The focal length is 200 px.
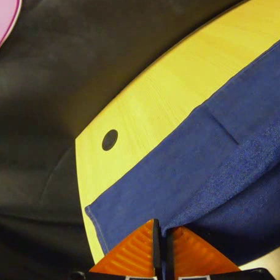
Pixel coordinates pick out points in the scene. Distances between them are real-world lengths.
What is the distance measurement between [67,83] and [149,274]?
475 mm

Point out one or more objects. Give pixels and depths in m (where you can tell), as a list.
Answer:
- black cloth wall (48, 59): 0.372 m
- wooden worktop (166, 84): 0.421 m
- jeans (264, 134)

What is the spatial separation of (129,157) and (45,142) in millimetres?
330

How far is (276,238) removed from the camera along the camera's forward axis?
0.145 metres

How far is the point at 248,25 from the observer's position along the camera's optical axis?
329 mm

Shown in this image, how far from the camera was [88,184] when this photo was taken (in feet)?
1.472

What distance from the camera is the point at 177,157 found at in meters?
0.292

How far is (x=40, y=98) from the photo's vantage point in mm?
445

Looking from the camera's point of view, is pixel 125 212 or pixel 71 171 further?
pixel 71 171

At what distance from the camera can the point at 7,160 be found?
53.9cm

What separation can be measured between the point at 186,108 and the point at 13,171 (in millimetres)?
600

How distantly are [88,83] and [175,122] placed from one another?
270mm

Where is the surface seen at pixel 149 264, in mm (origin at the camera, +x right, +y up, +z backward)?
(2, -70, -79)

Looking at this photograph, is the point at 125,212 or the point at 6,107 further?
the point at 6,107

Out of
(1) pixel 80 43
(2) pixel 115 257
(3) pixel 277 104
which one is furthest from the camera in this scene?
(1) pixel 80 43

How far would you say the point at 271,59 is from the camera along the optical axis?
9.69 inches

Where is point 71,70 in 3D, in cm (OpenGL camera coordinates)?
(-16.7, 18.5, -41.9)

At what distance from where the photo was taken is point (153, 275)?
6.9cm
